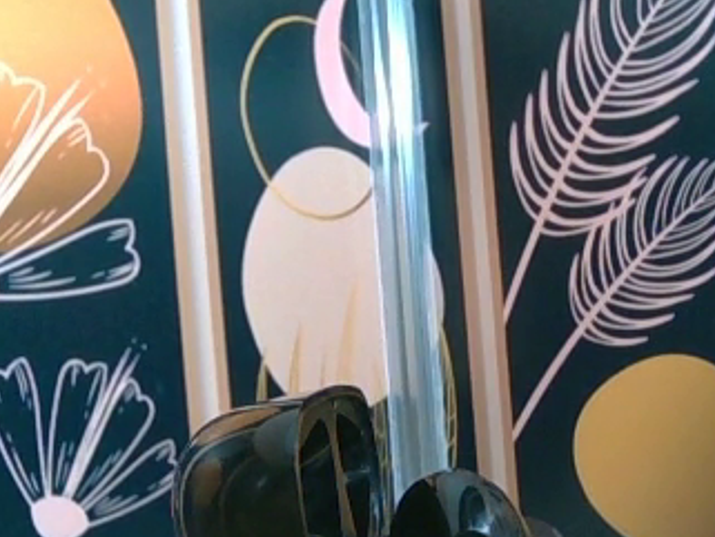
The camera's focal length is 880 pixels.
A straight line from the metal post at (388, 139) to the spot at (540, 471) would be 360 millimeters long.
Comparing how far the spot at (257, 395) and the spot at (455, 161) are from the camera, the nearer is the spot at (257, 395).
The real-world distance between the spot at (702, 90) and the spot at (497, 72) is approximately 201 millimeters.
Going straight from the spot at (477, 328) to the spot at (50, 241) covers 415 millimeters.
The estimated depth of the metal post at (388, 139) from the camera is 897 millimeters.
